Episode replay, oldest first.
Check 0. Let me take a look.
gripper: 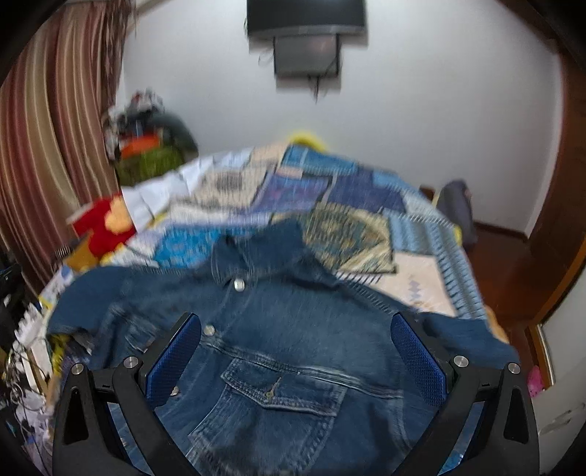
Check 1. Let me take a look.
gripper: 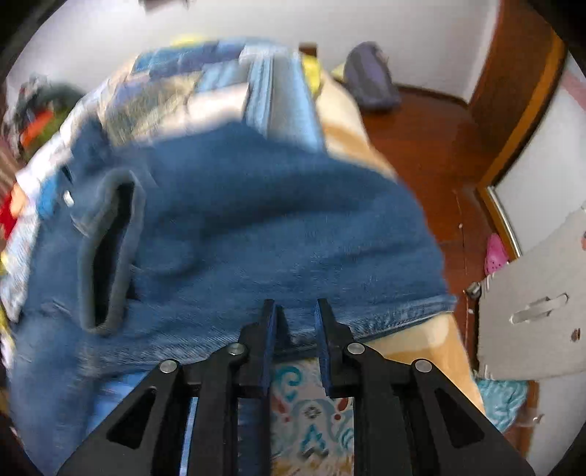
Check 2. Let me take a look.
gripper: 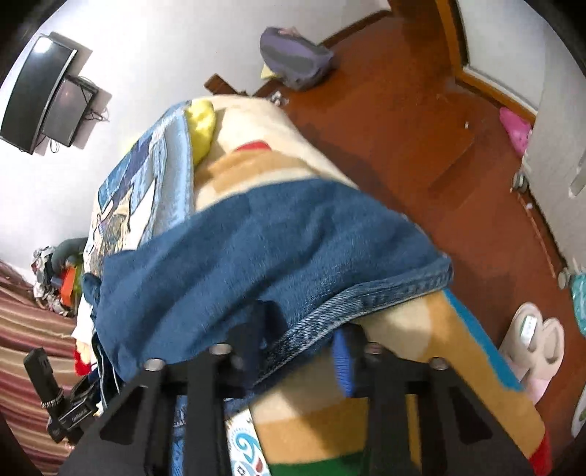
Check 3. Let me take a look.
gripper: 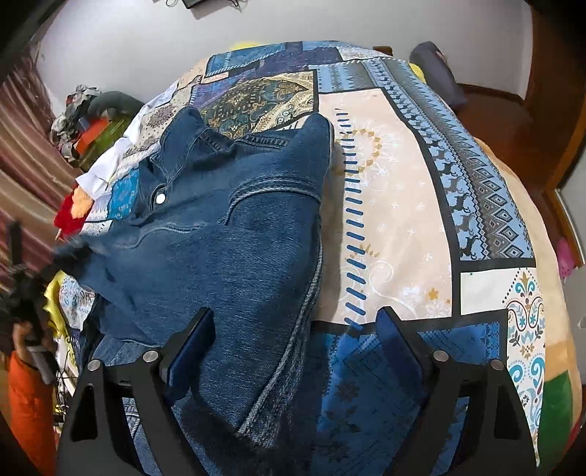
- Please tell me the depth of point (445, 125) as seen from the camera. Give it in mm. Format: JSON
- {"value_mm": 178}
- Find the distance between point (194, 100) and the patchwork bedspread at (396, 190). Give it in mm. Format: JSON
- {"value_mm": 609}
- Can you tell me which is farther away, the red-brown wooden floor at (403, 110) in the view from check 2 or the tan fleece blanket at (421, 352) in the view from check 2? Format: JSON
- {"value": "red-brown wooden floor"}
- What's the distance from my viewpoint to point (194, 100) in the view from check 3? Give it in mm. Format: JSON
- {"value_mm": 482}
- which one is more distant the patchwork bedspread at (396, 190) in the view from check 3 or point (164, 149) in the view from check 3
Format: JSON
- {"value": "point (164, 149) in the view from check 3"}
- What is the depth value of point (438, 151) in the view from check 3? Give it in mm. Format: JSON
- {"value_mm": 150}
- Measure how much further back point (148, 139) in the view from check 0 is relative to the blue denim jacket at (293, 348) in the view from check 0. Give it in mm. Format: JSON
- {"value_mm": 987}
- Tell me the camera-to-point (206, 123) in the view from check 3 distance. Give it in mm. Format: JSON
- {"value_mm": 302}
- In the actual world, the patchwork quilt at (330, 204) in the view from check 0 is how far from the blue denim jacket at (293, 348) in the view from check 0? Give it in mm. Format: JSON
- {"value_mm": 331}
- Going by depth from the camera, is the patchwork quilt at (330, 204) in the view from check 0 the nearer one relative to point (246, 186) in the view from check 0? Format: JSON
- {"value": true}
